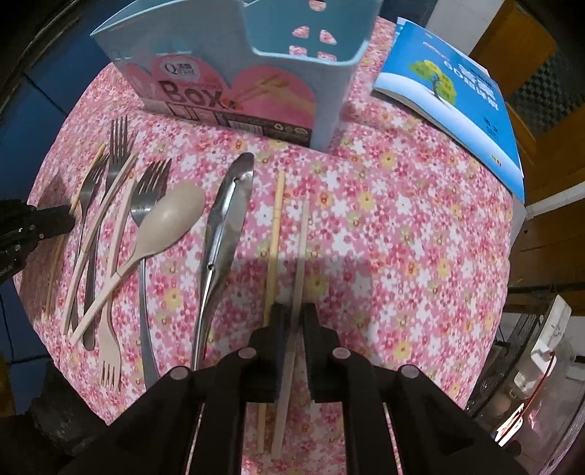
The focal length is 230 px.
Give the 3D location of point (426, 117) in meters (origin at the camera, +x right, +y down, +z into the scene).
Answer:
(0.113, -0.116, 0.139)

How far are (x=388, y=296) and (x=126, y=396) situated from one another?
0.21 m

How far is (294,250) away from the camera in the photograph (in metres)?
0.13

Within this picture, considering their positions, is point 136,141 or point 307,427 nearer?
point 307,427

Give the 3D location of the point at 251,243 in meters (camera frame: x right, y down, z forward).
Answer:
(-0.024, -0.006, 0.128)

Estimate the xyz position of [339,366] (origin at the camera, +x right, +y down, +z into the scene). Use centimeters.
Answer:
(1.7, 4.0, 7.2)

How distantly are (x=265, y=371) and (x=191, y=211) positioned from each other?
0.334 ft

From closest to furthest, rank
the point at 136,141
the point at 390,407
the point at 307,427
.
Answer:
the point at 390,407, the point at 307,427, the point at 136,141

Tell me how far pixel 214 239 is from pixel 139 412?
0.10 metres

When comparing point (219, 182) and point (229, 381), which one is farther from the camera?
point (219, 182)

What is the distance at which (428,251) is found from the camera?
0.13 m

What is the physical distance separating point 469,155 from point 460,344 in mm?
162

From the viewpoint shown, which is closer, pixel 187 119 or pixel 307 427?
pixel 307 427

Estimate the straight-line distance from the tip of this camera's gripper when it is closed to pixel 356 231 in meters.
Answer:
0.06

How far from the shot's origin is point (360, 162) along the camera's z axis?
0.497ft

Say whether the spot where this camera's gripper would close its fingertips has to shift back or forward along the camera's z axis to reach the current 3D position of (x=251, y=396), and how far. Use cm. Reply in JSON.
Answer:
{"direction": "back", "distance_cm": 6.4}

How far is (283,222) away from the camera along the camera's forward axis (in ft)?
0.42

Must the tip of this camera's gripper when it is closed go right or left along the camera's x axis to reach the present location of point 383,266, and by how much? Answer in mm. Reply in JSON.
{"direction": "right", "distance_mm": 53}

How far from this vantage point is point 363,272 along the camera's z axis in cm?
12.6

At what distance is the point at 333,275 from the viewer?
0.413 ft

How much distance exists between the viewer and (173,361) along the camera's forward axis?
0.389 ft

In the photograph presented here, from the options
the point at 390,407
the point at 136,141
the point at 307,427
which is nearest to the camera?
the point at 390,407

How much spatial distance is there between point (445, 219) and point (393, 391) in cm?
12.5

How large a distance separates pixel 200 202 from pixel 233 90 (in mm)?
72

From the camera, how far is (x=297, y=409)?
11.5 centimetres

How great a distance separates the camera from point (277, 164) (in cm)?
13.5

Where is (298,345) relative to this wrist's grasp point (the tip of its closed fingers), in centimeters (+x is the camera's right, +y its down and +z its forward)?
(0.2, 1.6, -0.8)
